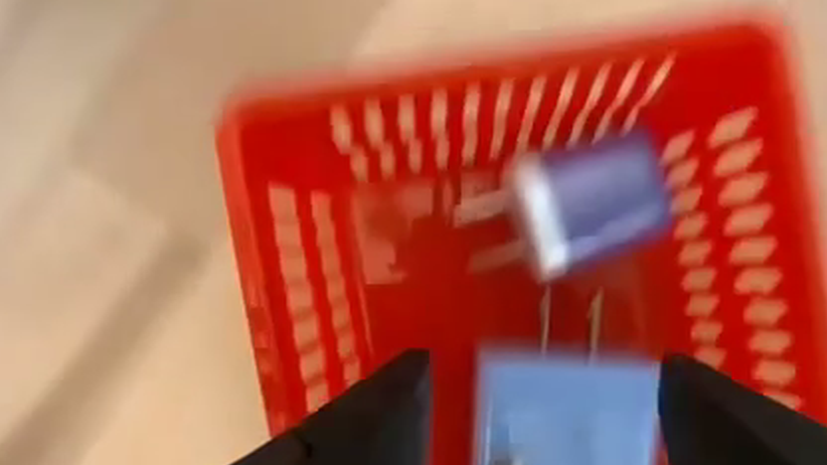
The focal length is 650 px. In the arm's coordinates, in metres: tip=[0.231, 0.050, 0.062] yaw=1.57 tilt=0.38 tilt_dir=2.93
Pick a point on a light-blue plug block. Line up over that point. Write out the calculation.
Light-blue plug block: at (567, 406)
Going straight down, the gripper lands at: (510, 352)
Error right in the picture ≈ 0.013 m
Error up in the picture ≈ -0.013 m
Picture right, in the arm's axes = (cos(yaw), sin(yaw)) = (cos(1.57), sin(1.57)) = (0.001, 1.000)
Picture up, in the arm's axes = (-sin(yaw), cos(yaw)) = (-1.000, 0.001)
Move = error right × picture right + error up × picture up = 0.013 × (0.001, 1.000) + (-0.013) × (-1.000, 0.001) = (0.013, 0.013) m
New position = tip + move = (0.231, 0.050) + (0.013, 0.013) = (0.244, 0.063) m
Distance to move = √(0.013² + 0.013²) = 0.018 m
Lined up before the move (within 0.02 m)? 0.018 < 0.02, so yes
